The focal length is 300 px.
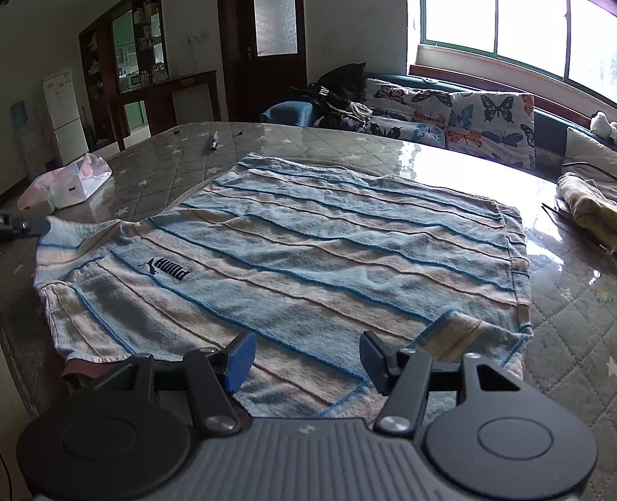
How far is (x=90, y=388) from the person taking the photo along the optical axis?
0.055 m

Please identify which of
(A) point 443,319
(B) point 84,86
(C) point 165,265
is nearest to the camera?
(A) point 443,319

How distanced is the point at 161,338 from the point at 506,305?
0.275m

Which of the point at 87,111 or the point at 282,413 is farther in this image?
the point at 87,111

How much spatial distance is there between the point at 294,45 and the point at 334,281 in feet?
9.082

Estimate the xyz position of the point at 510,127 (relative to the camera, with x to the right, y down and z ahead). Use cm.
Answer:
(122.0, -76.5, 137.7)

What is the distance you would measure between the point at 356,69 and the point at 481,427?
212.2 cm

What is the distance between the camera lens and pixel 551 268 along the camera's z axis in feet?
0.811

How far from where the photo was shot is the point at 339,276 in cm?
24.8

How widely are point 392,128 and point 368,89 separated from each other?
0.391 metres

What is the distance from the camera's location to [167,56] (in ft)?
7.953

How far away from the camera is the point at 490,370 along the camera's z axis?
74 millimetres

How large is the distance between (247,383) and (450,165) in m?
0.471

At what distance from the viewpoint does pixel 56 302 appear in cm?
20.5

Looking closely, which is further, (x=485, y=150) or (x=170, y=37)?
(x=170, y=37)

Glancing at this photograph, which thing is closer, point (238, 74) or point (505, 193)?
point (505, 193)

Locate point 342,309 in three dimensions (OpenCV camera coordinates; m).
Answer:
(0.025, 0.044, 0.217)

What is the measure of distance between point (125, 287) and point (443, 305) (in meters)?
0.272

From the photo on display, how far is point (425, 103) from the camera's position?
5.200ft

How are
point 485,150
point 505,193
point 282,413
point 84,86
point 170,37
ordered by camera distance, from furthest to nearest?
point 84,86 > point 170,37 > point 485,150 > point 505,193 > point 282,413

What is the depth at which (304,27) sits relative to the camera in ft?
5.969

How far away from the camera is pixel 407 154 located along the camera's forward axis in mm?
498

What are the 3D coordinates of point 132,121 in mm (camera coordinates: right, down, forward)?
(-2774, -2082, 3780)
